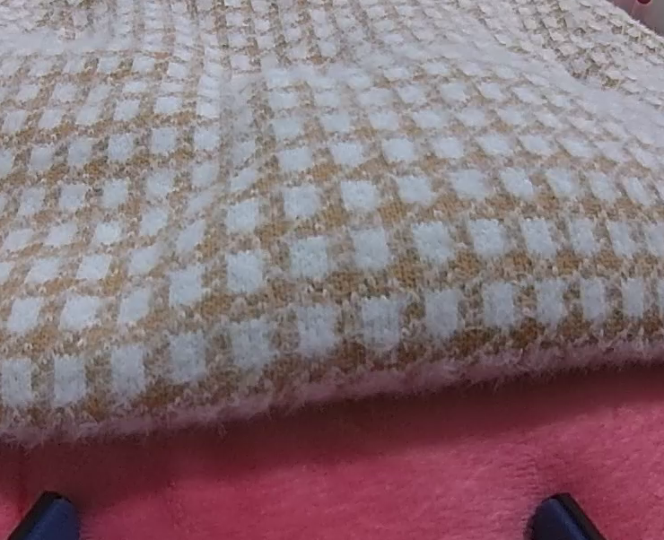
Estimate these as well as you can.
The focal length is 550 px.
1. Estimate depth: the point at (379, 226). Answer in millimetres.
99
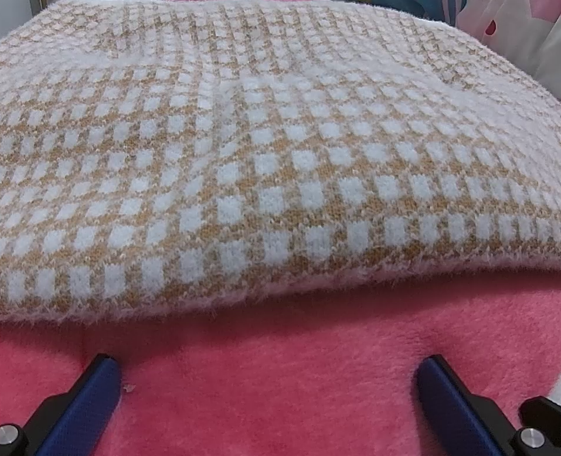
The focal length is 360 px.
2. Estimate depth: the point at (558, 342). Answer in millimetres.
107
